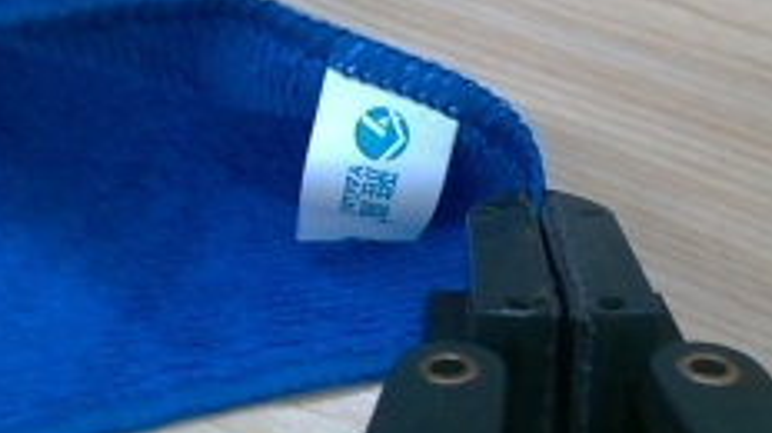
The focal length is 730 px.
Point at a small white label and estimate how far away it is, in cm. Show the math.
Position in the image: (381, 138)
Opposite edges: (357, 239), (393, 93)
Span in the image = √((393 - 357)² + (239 - 93)²) = 150 px
Actual span ≈ 2.3 cm
Depth = focal length · actual span / span in the image = 730 · 2.3 / 150 = 11.2 cm
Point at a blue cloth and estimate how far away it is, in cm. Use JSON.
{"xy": [48, 288], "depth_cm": 11.5}
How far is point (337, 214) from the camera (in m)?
0.106
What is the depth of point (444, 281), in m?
0.104
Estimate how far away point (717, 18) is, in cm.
15.0
